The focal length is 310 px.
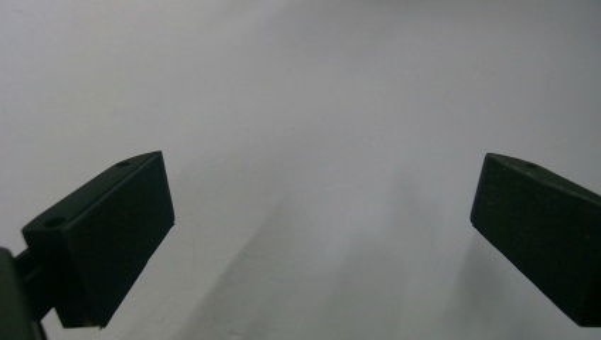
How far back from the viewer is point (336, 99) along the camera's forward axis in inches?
6.79

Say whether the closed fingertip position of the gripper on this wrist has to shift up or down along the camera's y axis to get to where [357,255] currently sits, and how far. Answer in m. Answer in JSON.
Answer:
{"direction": "down", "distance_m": 0.032}

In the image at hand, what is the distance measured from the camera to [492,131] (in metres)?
0.151

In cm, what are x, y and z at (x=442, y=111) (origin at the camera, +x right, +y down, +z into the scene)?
(7.5, -3.1, 16.1)

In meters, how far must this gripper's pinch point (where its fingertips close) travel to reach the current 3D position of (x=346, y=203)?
0.030

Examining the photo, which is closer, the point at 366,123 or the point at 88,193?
the point at 88,193

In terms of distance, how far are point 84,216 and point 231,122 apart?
4.51 inches

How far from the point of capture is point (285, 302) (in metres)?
0.116

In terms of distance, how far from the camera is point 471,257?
0.119 meters

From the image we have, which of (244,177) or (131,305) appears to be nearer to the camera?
(131,305)

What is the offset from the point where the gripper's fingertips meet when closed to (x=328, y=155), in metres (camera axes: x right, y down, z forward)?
(0.004, -0.009, 0.040)

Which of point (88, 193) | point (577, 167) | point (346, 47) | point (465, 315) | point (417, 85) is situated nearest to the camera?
point (88, 193)

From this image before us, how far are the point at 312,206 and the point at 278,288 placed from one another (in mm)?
38

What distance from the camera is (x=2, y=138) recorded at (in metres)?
0.180

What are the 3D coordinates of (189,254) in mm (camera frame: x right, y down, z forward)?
(-47, 35, 130)

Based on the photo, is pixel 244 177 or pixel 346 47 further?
pixel 346 47

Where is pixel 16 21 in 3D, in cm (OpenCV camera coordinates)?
(-23.9, -12.5, 25.8)

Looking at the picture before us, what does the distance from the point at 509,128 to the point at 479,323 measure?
3.79 inches

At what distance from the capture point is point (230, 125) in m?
0.169

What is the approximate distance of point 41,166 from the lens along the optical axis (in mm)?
165

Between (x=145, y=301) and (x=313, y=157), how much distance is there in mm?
94

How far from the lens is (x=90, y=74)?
0.681 feet

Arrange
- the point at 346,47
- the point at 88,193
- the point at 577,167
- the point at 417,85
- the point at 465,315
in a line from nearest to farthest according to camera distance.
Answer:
the point at 88,193 → the point at 465,315 → the point at 577,167 → the point at 417,85 → the point at 346,47

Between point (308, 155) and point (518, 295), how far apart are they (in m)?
0.101

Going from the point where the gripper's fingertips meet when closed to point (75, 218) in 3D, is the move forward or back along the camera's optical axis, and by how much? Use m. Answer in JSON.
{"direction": "back", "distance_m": 0.052}

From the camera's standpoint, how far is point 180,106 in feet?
0.593

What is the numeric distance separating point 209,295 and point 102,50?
20.3 cm
